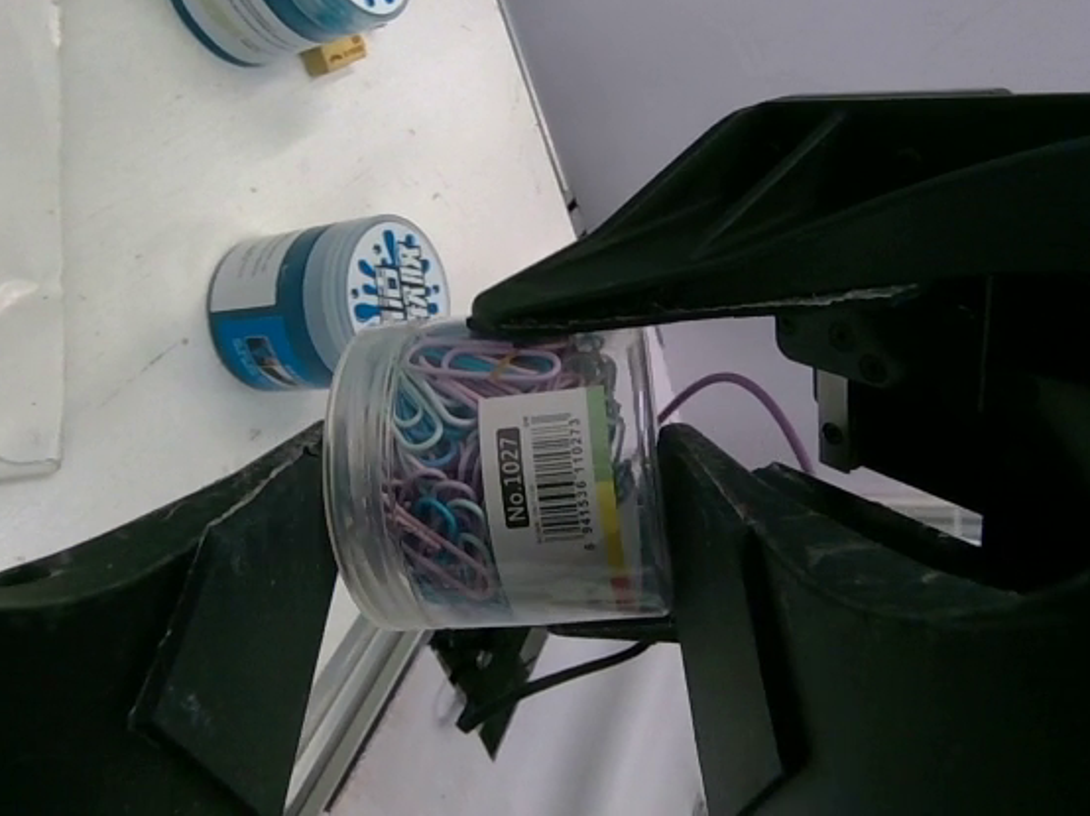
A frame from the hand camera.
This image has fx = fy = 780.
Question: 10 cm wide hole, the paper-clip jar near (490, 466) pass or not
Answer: yes

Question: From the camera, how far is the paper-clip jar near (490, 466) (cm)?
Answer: The paper-clip jar near (490, 466) sits 12.3 cm from the camera.

